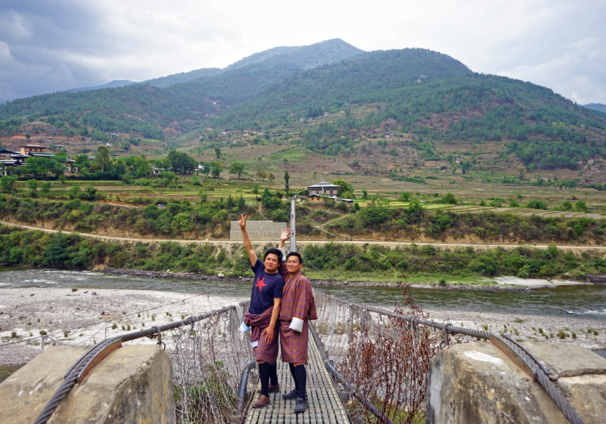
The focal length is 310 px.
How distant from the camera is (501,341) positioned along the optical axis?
1.27 m

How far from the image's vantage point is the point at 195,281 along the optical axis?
67.5 feet

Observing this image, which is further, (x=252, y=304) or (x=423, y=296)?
(x=423, y=296)

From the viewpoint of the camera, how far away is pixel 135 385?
3.87 ft

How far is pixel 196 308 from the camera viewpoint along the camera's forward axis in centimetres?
1407

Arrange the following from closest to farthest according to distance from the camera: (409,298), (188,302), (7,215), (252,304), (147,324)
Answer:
(409,298) < (252,304) < (147,324) < (188,302) < (7,215)

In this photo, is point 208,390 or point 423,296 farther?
point 423,296

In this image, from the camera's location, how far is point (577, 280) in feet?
63.1

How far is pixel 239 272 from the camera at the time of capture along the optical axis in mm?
21422

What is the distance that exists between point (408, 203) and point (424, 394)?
29792 mm

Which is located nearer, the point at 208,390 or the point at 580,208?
the point at 208,390

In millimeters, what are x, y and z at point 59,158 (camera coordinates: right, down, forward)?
(-31985, -7025, 40656)

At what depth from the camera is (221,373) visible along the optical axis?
2.98 metres

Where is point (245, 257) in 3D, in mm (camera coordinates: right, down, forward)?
(-4118, 3274, 22203)

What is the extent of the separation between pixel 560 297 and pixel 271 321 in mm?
20009

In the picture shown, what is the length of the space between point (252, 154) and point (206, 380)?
6890 centimetres

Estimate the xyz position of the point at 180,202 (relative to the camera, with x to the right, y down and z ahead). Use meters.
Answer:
(-11.13, -0.84, 28.02)

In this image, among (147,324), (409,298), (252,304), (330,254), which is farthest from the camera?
(330,254)

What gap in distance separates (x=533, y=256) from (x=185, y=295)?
22639 mm

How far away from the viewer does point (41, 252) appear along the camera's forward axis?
2327cm

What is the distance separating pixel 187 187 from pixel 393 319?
36.4 metres

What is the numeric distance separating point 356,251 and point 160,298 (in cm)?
1325

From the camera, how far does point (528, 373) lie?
3.65 feet
